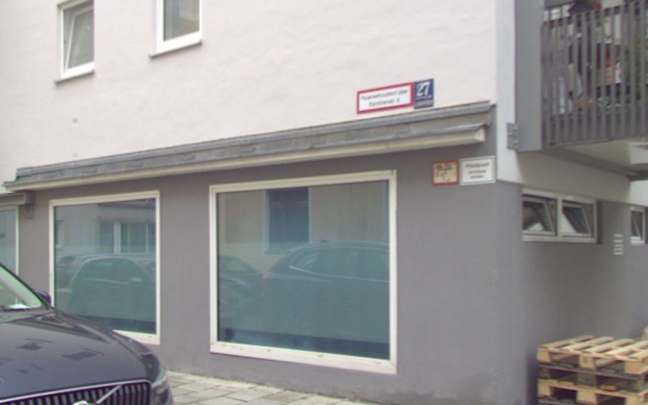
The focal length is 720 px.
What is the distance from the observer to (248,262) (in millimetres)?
7730

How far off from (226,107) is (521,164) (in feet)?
10.4

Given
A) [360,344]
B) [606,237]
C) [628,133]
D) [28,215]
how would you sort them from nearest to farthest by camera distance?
[628,133]
[360,344]
[606,237]
[28,215]

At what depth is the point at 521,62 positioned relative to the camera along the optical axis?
622 cm

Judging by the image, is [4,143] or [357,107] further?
[4,143]

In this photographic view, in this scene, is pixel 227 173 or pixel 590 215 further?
pixel 590 215

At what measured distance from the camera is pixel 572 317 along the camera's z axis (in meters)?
7.25

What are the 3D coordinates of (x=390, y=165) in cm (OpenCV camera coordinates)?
(58, -32, 659)

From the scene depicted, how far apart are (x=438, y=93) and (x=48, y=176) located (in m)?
5.99

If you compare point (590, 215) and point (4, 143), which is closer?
point (590, 215)

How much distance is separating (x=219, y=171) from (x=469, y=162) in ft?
9.52

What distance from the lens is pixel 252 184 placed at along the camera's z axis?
7472 millimetres

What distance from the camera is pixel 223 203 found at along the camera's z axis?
8.04 metres

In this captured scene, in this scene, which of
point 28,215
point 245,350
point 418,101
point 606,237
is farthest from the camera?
point 28,215

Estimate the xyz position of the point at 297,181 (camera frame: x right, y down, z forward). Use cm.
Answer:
(-27, -21, 718)

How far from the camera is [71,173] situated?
9.42 meters

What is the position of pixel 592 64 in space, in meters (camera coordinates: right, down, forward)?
(2.36, -1.18, 6.72)

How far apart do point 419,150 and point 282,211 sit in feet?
5.96

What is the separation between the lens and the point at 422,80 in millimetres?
6389

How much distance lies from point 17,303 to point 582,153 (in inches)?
210

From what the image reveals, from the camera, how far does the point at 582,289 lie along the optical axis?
24.6 ft

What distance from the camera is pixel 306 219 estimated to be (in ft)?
24.4

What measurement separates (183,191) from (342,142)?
2.23 meters
